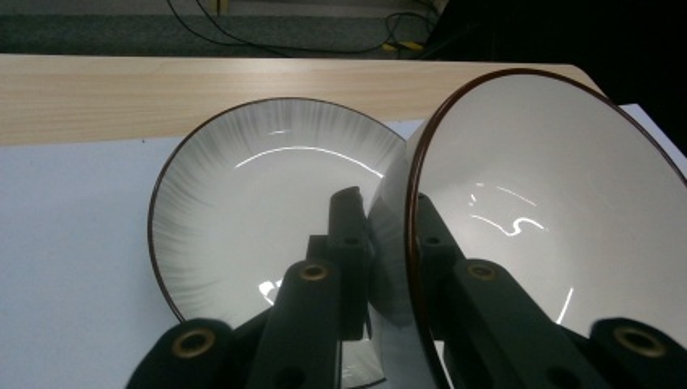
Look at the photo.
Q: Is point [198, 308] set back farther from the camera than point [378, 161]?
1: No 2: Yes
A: 1
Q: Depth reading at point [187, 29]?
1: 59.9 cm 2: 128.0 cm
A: 2
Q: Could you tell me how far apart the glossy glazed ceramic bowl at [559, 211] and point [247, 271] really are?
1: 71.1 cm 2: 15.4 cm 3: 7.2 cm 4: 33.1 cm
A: 2
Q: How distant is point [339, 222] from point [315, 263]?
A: 1.6 cm
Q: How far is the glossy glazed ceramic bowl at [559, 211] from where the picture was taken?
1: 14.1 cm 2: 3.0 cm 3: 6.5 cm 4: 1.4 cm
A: 1
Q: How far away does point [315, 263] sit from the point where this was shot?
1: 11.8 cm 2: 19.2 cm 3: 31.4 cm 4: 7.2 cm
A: 4
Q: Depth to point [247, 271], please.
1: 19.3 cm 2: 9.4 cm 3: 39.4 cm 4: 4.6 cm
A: 1
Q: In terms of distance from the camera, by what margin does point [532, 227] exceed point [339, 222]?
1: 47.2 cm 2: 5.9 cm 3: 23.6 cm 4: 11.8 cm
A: 2
